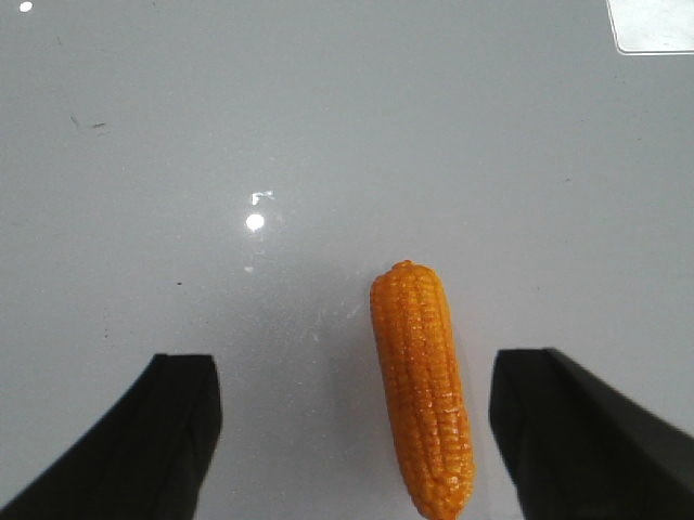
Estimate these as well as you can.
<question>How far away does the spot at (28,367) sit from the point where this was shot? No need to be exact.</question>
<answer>335mm.</answer>
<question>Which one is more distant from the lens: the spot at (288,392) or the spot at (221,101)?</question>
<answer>The spot at (221,101).</answer>
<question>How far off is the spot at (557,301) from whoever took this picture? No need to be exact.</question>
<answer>328mm.</answer>
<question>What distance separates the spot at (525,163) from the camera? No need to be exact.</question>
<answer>374mm.</answer>
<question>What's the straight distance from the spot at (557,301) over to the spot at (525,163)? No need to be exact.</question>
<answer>103mm.</answer>
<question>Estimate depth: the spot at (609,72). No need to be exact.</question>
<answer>404mm.</answer>
